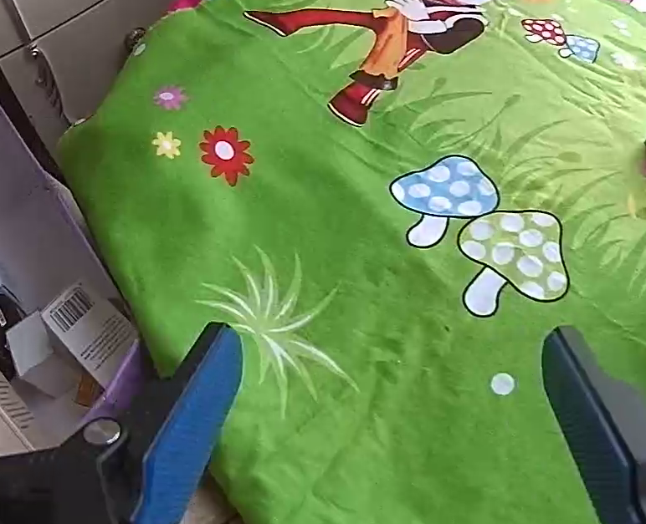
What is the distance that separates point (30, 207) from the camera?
0.428 meters

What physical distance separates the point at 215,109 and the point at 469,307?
17.1 cm

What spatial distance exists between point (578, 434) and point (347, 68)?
276 mm

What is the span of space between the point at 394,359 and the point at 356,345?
17 millimetres

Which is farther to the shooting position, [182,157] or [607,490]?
[182,157]

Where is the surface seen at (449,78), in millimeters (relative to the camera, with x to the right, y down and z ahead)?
(80, -117, 306)

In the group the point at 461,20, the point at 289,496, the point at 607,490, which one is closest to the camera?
the point at 607,490

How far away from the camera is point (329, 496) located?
18.2 centimetres

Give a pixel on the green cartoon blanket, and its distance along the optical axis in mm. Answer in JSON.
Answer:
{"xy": [386, 426], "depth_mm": 198}

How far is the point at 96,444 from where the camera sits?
75mm

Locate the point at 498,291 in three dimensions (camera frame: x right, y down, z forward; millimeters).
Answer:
(78, 14, 222)

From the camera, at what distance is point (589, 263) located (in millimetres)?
224

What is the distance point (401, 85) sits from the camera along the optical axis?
1.000 ft

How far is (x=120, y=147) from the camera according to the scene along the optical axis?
0.260 m

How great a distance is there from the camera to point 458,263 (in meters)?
0.232

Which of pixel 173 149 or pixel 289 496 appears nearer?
pixel 289 496

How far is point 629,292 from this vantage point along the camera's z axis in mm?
213

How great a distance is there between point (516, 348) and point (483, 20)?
0.852 feet
